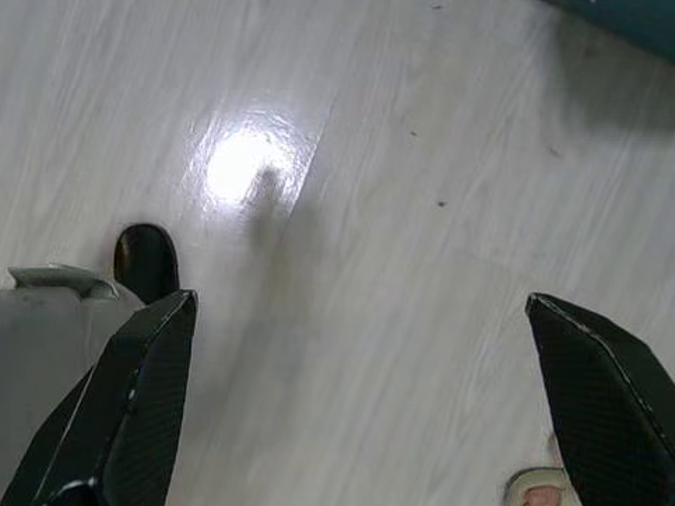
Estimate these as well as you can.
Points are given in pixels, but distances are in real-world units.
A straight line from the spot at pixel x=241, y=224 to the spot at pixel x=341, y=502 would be 349 mm long.
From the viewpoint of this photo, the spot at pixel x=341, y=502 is 677 mm away.
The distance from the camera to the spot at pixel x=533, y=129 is 656 mm.
